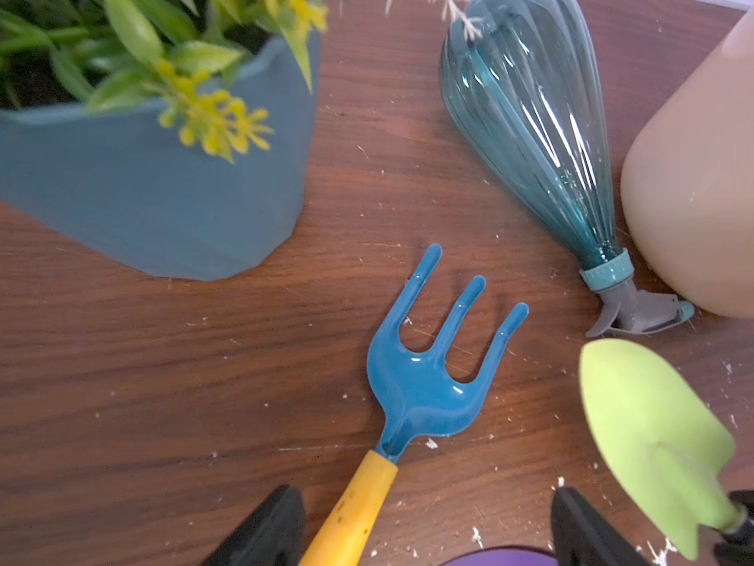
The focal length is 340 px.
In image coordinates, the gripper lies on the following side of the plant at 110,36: right.
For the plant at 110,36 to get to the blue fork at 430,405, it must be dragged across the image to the right.
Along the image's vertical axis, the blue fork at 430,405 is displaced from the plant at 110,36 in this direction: down.
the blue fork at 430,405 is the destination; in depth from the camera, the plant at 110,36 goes farther
